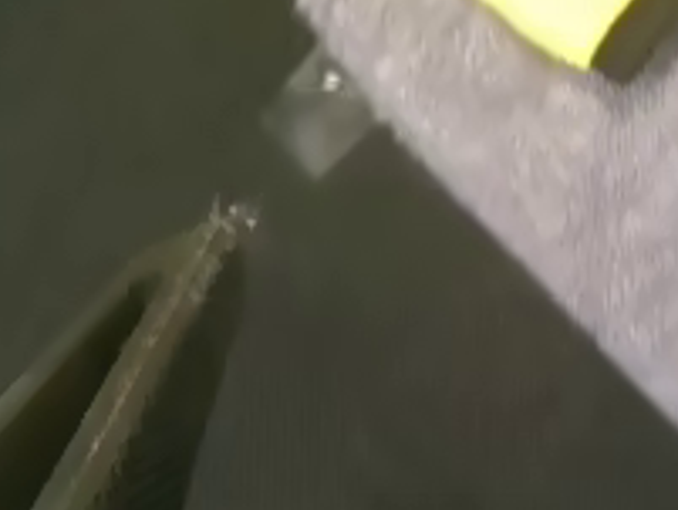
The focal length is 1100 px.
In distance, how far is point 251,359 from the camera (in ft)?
0.795

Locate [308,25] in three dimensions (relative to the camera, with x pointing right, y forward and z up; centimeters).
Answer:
(-0.5, 23.3, 4.7)

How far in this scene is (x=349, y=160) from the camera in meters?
0.234

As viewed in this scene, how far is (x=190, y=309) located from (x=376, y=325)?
12.5 centimetres

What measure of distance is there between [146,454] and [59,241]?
151 mm

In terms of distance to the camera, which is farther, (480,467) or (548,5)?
(480,467)

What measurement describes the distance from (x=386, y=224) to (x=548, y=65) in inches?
1.85

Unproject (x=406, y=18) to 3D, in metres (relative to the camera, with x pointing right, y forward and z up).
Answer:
(0.014, 0.224, 0.047)

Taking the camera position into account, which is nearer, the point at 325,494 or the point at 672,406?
the point at 672,406

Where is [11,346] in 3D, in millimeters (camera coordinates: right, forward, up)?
(-68, 251, -20)

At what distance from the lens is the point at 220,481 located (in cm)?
24.6

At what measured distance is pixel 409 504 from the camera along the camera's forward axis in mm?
239

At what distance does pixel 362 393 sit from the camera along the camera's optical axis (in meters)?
0.238

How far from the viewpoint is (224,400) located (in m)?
0.244

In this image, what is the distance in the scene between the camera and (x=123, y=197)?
24.4cm

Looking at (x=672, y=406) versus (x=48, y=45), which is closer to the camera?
(x=672, y=406)

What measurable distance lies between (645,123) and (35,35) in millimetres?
127

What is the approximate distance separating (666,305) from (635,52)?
52mm

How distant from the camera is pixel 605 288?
22.1 cm

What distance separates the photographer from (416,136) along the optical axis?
225 millimetres
